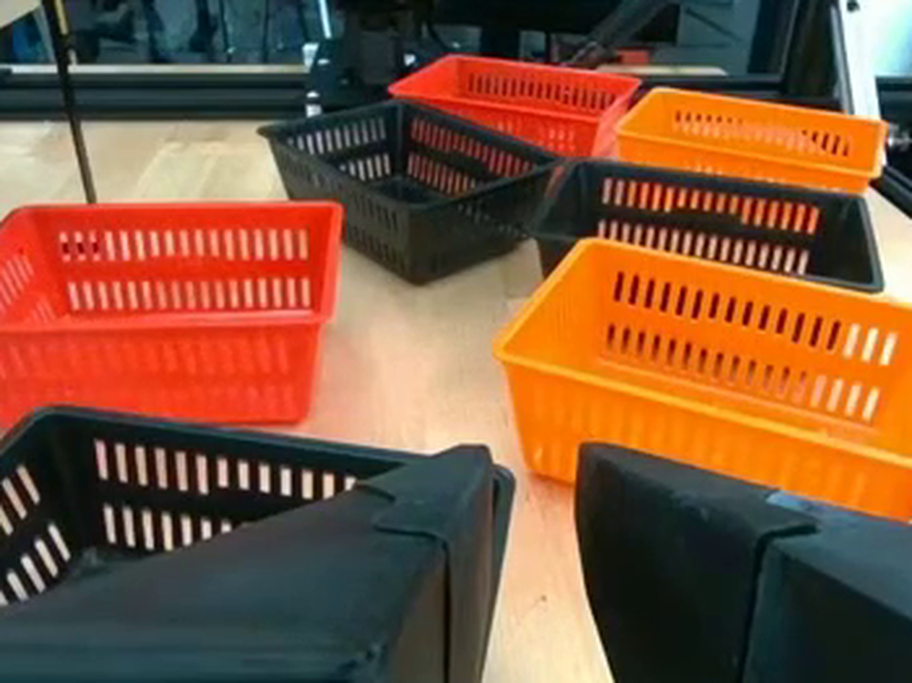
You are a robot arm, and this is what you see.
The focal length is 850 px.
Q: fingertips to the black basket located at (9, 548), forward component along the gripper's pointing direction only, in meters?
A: 0.118m from the fingertips.
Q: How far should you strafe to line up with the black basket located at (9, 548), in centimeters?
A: It's 14.5cm left.
